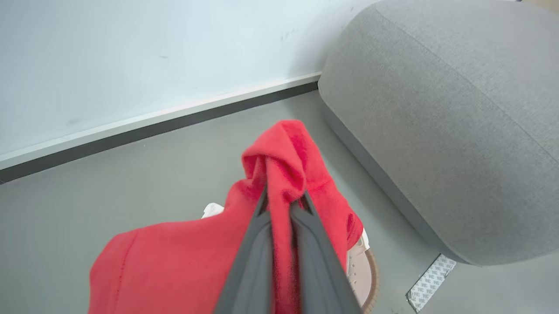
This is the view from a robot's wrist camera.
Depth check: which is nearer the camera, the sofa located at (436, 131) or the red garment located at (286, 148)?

The red garment.

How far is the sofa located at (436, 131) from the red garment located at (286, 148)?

0.375 meters.

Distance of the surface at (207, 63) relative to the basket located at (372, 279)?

0.523 meters.

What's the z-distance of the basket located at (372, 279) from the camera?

0.313 meters.

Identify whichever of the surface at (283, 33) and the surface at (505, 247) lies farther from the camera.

The surface at (283, 33).

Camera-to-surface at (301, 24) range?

0.513 meters.

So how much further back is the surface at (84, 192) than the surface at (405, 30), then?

0.071 meters.

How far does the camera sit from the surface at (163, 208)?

0.460 meters.

